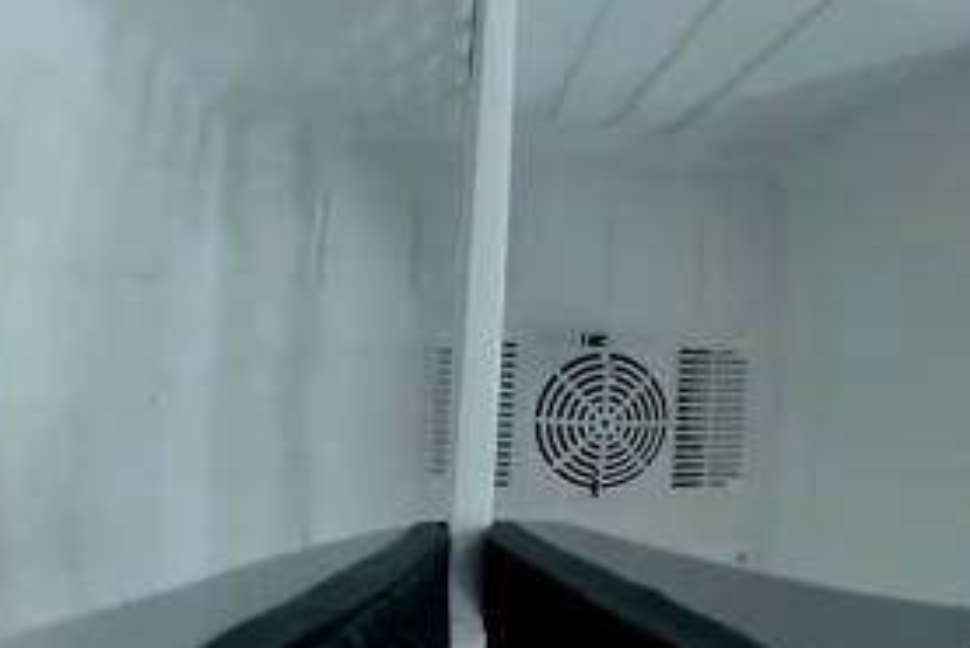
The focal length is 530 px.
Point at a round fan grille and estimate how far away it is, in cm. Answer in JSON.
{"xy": [600, 418], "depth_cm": 30.0}
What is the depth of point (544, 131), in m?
0.30
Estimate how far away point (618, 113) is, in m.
0.28
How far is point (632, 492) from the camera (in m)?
0.30
